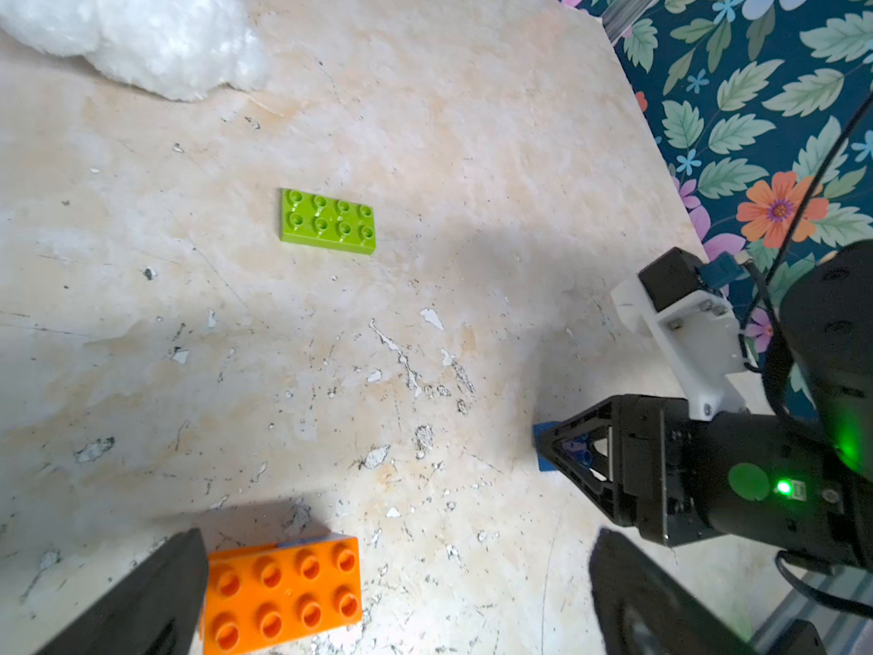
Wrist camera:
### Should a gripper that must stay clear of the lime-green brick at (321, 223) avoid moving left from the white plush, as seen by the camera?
no

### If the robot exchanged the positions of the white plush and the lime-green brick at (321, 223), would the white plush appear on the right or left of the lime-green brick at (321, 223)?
right

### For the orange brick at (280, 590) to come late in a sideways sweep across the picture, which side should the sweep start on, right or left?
right

